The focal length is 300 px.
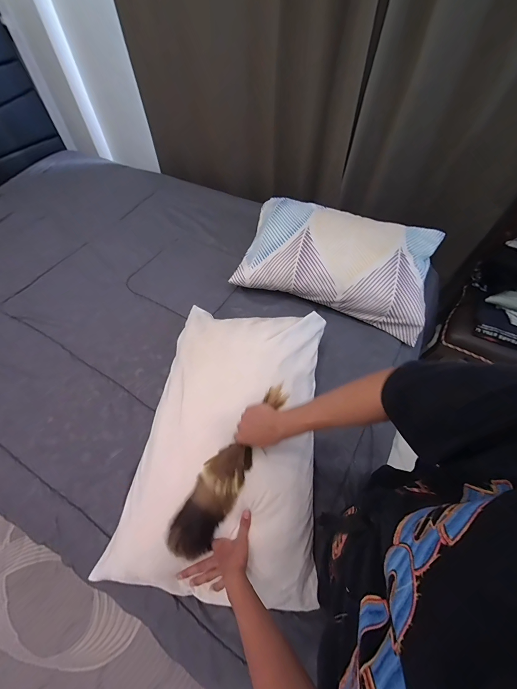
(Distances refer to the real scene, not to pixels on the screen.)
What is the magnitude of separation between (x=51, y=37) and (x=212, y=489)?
5.861 ft

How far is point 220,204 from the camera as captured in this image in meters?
1.242

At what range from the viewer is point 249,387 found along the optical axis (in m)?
0.685

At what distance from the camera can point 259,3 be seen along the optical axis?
90.8cm

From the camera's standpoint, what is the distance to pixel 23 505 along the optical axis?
0.720 meters

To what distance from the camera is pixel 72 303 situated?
99.3 centimetres

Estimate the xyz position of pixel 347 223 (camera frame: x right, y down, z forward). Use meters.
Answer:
(0.285, -0.390, 0.948)

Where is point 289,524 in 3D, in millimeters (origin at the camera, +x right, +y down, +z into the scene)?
(62, 354, 580)

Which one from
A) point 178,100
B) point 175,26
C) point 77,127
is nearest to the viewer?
point 175,26

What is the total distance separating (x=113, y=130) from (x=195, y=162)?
44.5 cm

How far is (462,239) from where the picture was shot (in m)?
1.135

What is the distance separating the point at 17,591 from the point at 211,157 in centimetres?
178.7

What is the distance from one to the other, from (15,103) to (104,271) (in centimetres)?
87.4

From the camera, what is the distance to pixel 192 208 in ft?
3.992

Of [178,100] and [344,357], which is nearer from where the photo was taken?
[344,357]

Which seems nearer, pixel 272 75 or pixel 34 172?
pixel 272 75

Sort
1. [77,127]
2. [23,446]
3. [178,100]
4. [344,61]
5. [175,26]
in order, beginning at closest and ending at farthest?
[23,446]
[344,61]
[175,26]
[178,100]
[77,127]

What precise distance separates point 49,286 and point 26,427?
1.607 feet

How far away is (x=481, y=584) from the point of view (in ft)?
1.083

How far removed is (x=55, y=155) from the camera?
1400 mm

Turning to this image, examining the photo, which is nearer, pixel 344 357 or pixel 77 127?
pixel 344 357

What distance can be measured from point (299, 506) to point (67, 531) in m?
0.532

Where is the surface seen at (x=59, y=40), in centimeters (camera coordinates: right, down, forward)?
(-80.7, -123.0, 119.5)
